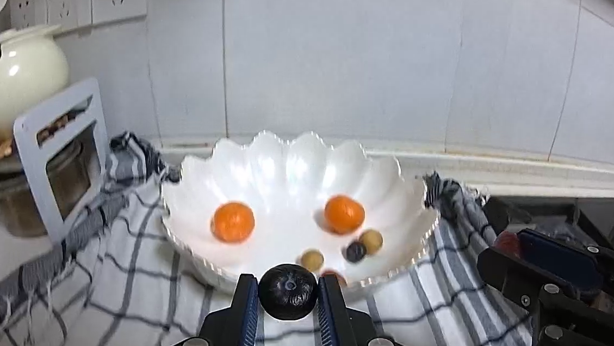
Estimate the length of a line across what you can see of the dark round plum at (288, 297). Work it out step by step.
Real size ≈ 2.2 cm
Edges: (288, 263), (288, 321)
Apparent size = 321 - 263 = 58 px
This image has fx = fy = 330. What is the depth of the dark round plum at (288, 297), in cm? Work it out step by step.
Distance = focal length * real size / apparent size = 330 * 2.2 / 58 = 12.5 cm
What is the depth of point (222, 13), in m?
0.384
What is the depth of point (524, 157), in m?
0.501
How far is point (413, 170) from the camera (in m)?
0.496
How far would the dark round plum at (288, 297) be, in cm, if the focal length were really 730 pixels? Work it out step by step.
Distance = focal length * real size / apparent size = 730 * 2.2 / 58 = 27.7 cm
